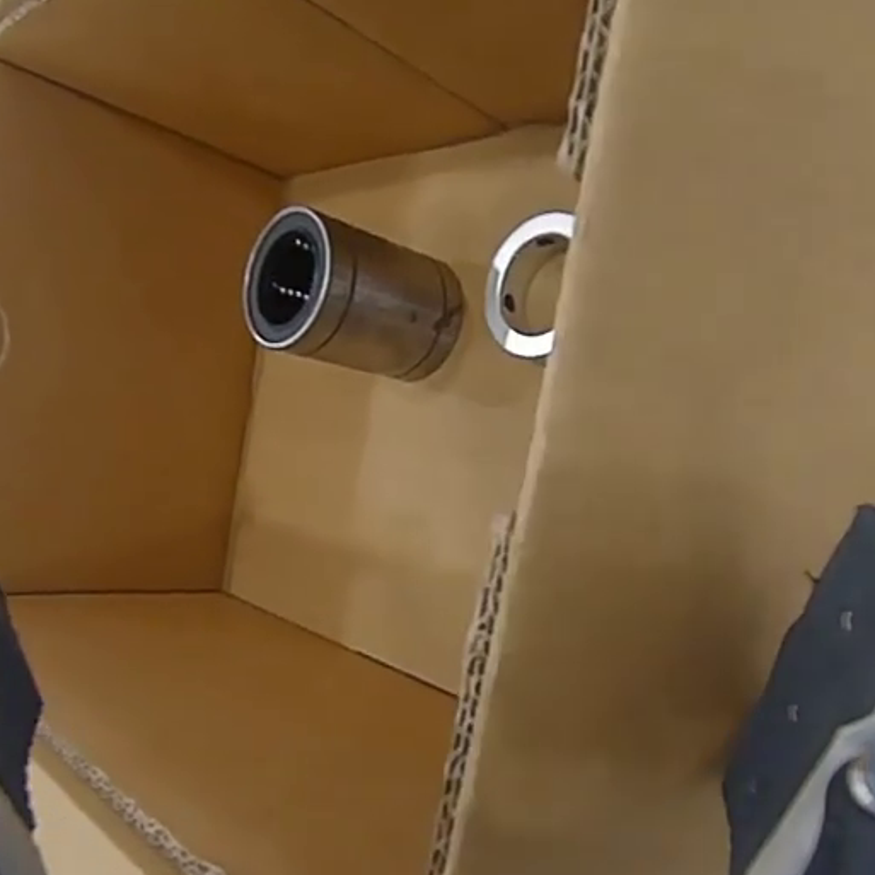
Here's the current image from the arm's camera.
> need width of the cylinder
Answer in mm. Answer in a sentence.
That'd be about 48 millimeters.
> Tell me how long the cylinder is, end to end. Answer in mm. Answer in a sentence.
I'd guess 84 millimeters.
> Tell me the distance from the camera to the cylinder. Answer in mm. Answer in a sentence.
That's 281 millimeters.
